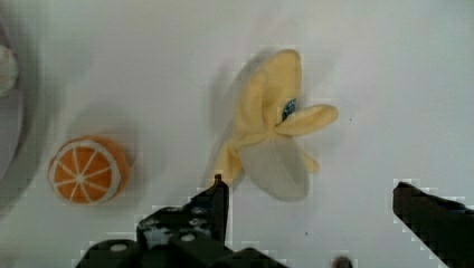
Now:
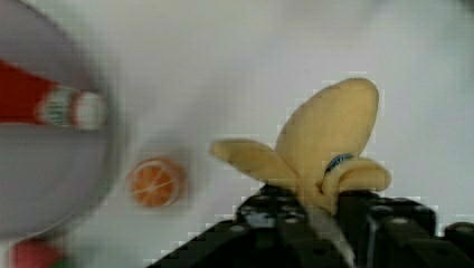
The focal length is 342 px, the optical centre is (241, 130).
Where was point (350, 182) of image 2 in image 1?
moved
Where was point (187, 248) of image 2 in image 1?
on the gripper
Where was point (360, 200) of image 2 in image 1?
on the gripper
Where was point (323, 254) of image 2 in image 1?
on the gripper
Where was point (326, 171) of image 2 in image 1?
moved
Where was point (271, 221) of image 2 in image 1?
on the gripper
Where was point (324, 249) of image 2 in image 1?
on the gripper
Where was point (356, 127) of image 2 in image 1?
moved
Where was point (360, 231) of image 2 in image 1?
on the gripper
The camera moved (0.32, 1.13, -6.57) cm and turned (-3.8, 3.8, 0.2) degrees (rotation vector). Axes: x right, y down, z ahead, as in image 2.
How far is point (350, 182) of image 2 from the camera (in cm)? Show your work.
Same point in image 1: it moved, so can't triangulate
Depth by eye ≈ 15.3 cm
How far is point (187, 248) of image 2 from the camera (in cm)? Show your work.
Same point in image 1: it moves with the camera, so can't triangulate
Depth by eye ≈ 9.7 cm
